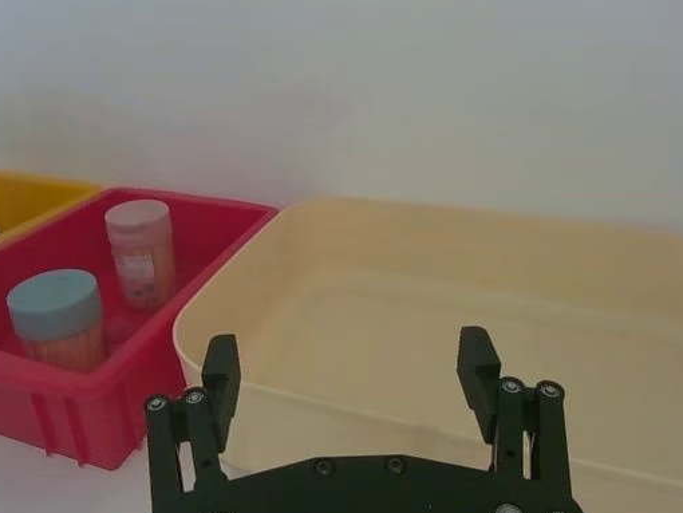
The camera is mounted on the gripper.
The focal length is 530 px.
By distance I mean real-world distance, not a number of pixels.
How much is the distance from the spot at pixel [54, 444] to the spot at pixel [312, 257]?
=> 9.7 inches
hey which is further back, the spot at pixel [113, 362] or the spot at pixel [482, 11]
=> The spot at pixel [482, 11]
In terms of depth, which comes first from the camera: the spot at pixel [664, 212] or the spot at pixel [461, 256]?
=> The spot at pixel [664, 212]
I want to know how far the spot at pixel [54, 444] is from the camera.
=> 11.9 inches
